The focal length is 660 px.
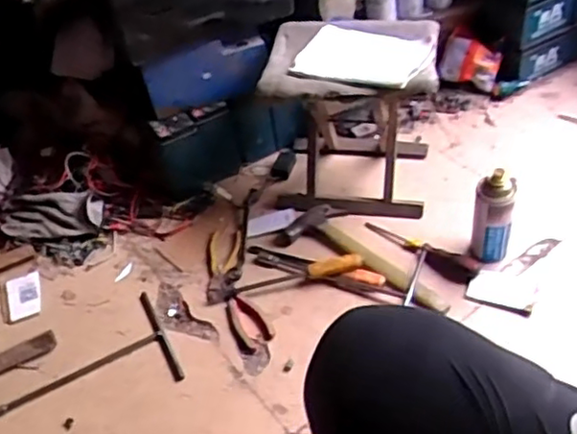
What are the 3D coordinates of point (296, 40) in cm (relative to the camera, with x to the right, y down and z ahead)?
(1.5, -33.3, 125.0)

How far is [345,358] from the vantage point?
0.465m

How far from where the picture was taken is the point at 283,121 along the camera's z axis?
4.681 ft

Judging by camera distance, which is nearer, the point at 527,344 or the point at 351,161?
the point at 527,344

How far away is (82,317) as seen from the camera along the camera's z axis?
1.161 metres

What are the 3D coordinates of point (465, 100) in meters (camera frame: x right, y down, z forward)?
(0.429, -0.283, 1.596)

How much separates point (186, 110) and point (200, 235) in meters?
0.242

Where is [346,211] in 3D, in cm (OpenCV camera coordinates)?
(11.4, -1.0, 130.2)

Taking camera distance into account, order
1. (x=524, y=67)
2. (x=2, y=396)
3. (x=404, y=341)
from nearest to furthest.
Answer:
(x=404, y=341)
(x=2, y=396)
(x=524, y=67)

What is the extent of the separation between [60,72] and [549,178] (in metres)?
1.037

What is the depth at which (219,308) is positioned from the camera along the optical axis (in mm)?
1150

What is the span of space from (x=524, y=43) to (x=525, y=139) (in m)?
0.299

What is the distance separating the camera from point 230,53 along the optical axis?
1.253m

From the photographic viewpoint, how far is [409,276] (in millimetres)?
1157

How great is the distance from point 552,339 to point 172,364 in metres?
0.619

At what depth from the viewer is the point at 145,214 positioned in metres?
1.332

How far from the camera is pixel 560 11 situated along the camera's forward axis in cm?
160.0

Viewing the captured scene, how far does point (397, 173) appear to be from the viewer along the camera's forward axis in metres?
1.391

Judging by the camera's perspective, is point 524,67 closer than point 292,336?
No

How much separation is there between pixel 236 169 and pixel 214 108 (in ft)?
0.567

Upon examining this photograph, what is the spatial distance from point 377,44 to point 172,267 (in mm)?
552

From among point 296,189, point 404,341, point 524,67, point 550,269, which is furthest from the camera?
point 524,67

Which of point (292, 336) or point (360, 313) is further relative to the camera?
point (292, 336)
